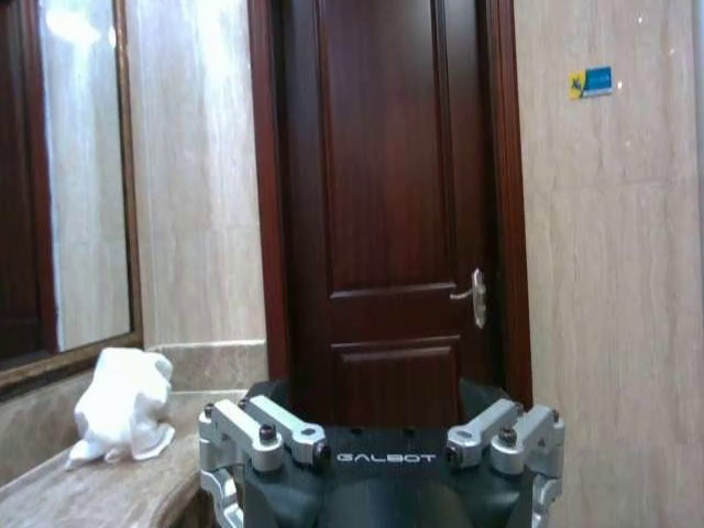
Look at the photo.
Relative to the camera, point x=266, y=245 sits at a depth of 115 centimetres.
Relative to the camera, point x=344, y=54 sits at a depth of 124 centimetres.
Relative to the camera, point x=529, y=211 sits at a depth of 112 centimetres.
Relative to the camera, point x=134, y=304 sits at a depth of 107 centimetres.
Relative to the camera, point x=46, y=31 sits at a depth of 122 centimetres.
